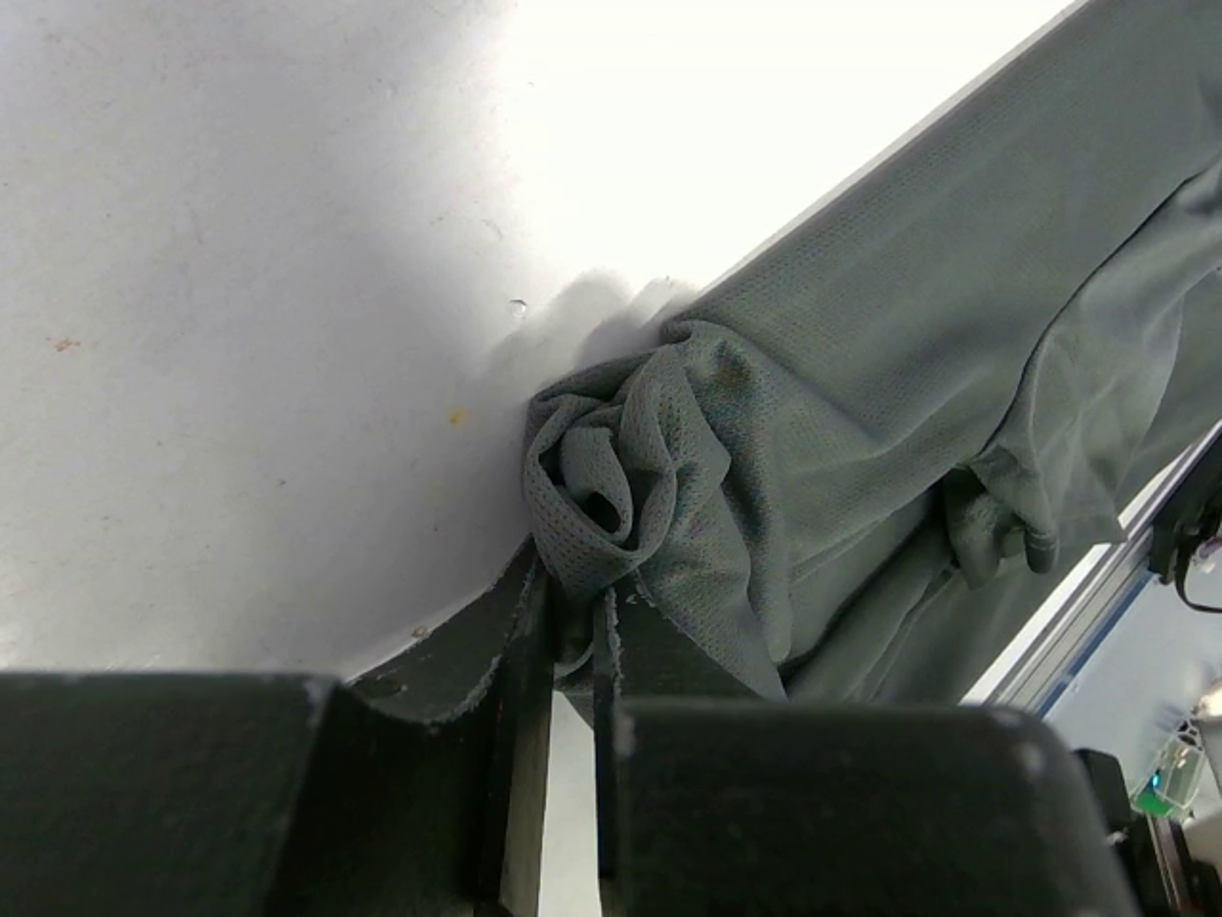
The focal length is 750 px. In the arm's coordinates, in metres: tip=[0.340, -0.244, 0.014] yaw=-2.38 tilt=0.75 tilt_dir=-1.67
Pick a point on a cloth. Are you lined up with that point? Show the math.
Cloth: pixel (860, 457)
Spot straight below the gripper: (564, 541)
Offset right in the image ≈ 0.074 m
Offset up in the image ≈ 0.007 m
Image right, in the arm's axes = (cos(yaw), sin(yaw)) = (cos(-2.38), sin(-2.38)) = (-0.724, -0.690)
Image up, in the arm's axes = (-sin(yaw), cos(yaw)) = (0.690, -0.724)
Move = offset right × image right + offset up × image up = 0.074 × (-0.724, -0.690) + 0.007 × (0.690, -0.724) = (-0.049, -0.056) m
New position = tip + move = (0.340, -0.244) + (-0.049, -0.056) = (0.291, -0.300) m
Distance to move = √((-0.049)² + (-0.056)²) = 0.074 m
Lined up (within 0.02 m)? 0.074 ≥ 0.02, so no
